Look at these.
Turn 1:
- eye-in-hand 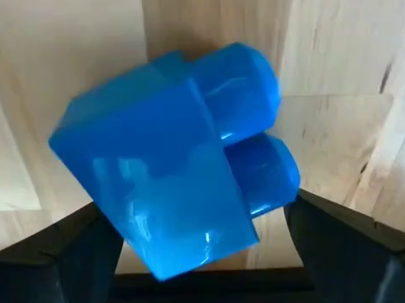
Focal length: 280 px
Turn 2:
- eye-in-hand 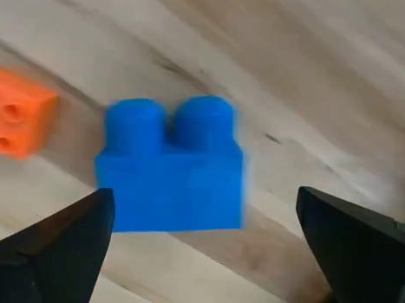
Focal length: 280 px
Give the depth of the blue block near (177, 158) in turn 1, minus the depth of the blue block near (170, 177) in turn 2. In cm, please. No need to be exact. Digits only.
-5
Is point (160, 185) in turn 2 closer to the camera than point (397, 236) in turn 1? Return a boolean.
False
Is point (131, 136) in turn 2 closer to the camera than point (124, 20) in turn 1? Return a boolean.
False
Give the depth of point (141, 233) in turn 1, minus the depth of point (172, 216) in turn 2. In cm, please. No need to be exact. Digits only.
-5
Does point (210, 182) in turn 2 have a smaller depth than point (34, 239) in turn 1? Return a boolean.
False
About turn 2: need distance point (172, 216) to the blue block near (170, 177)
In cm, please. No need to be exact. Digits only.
2
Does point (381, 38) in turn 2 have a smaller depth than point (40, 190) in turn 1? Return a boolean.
False
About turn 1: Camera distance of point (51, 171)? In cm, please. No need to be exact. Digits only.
11
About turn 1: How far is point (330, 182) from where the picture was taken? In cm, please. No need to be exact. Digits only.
13
